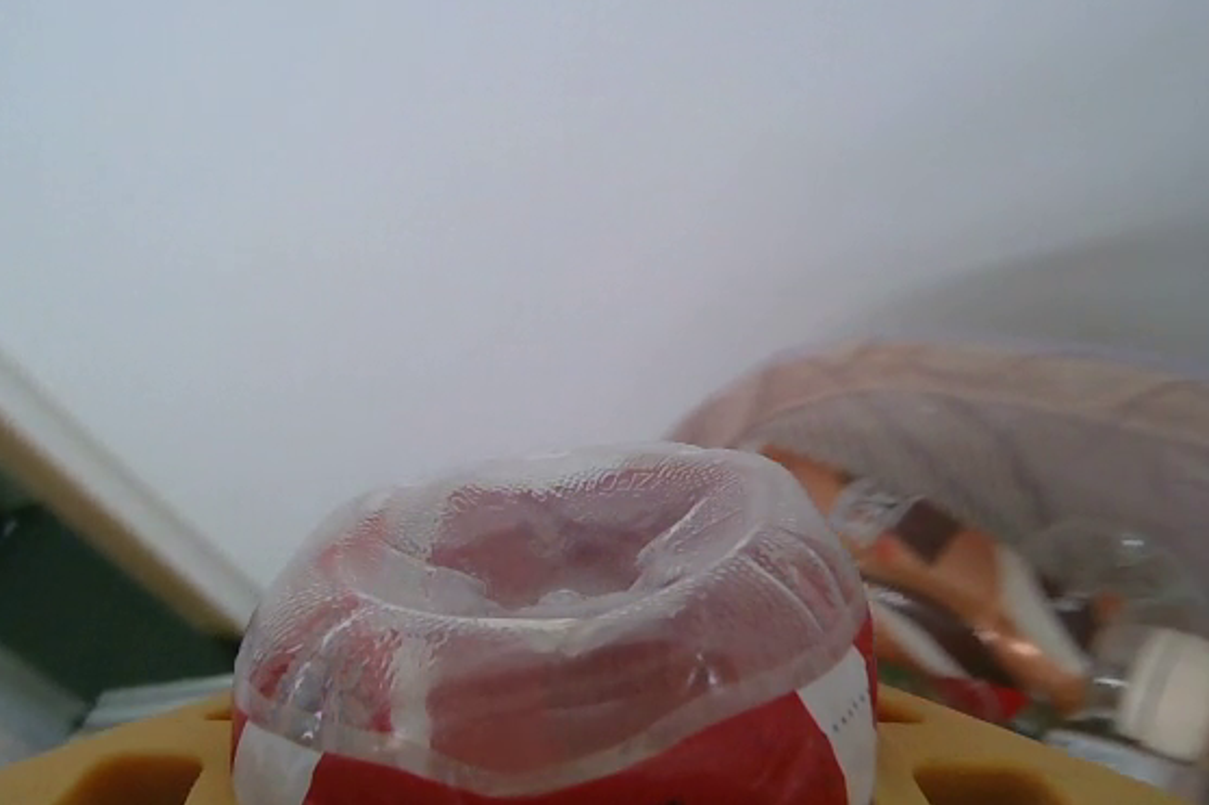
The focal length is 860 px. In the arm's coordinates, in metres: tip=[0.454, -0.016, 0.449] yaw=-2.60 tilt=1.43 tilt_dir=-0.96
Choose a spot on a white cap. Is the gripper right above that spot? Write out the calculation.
White cap: pixel (1184, 675)
Spot straight below the gripper: (565, 713)
Gap right in the image ~ 0.105 m
Gap up in the image ~ 0.097 m
Image right, in the arm's axes = (cos(yaw), sin(yaw)) = (cos(-2.60), sin(-2.60)) = (-0.857, -0.516)
Image up, in the arm's axes = (-sin(yaw), cos(yaw)) = (0.516, -0.857)
Move = gap right * image right + gap up * image up = 0.105 * (-0.857, -0.516) + 0.097 * (0.516, -0.857) = (-0.040, -0.137) m
Target = tip + move = (0.454, -0.016) + (-0.040, -0.137) = (0.414, -0.153) m
Length of the move = sqrt((-0.040)**2 + (-0.137)**2) = 0.143 m
Lined up (within 0.02 m)? 0.143 >= 0.02, so no
